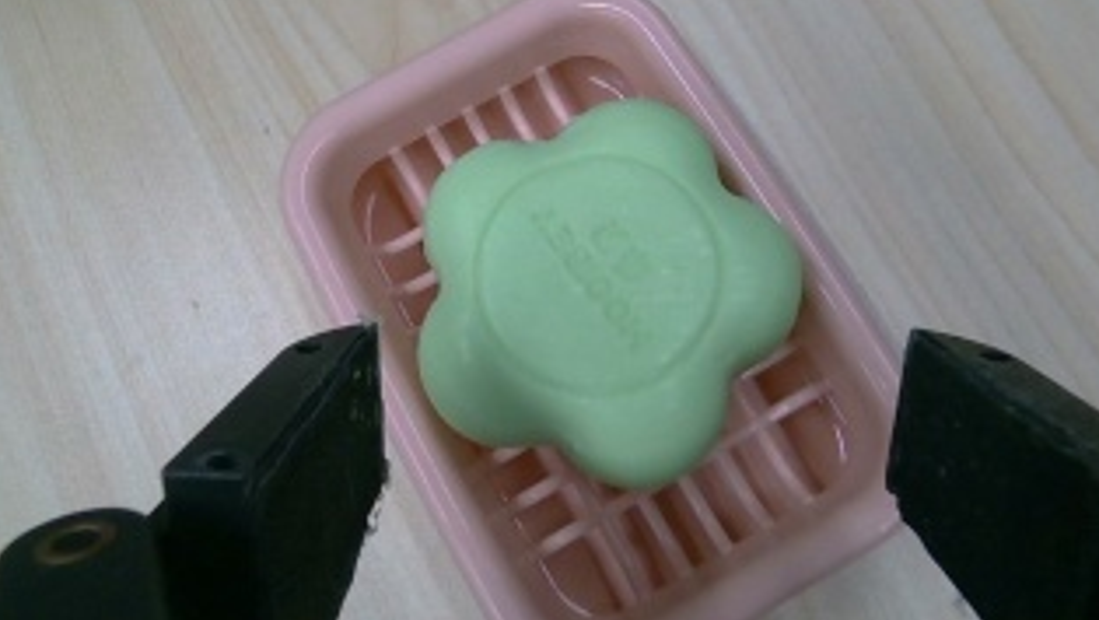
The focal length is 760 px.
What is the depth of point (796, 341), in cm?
14.7
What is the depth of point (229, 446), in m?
0.067
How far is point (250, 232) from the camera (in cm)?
18.1
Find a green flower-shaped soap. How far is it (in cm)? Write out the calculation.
Pixel: (617, 271)
Edges: (425, 227), (779, 339)
Apparent size = sqrt((779 - 425)^2 + (339 - 227)^2) = 371 px
True size: about 6.0 cm
Depth = focal length * true size / apparent size = 760 * 6.0 / 371 = 12.3 cm
